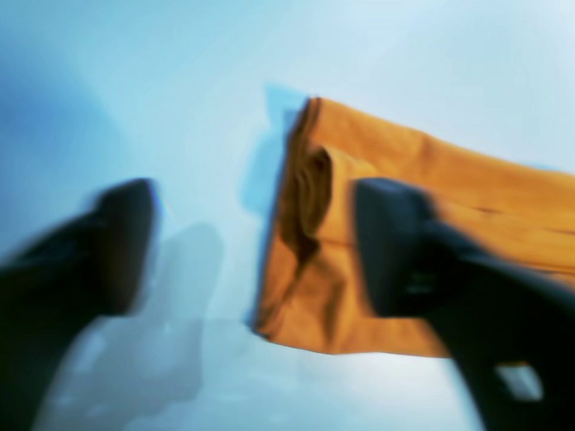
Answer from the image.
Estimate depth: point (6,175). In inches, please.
6.0
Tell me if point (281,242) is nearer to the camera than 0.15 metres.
No.
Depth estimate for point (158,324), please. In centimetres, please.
17.2
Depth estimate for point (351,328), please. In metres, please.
0.209
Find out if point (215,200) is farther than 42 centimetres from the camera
No.
